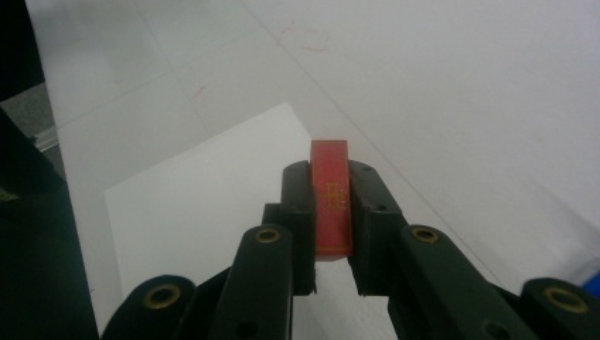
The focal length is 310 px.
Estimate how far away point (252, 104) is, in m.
0.240
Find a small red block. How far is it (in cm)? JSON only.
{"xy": [331, 201], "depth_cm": 9.0}
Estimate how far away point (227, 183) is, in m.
0.208
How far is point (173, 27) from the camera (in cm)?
29.9
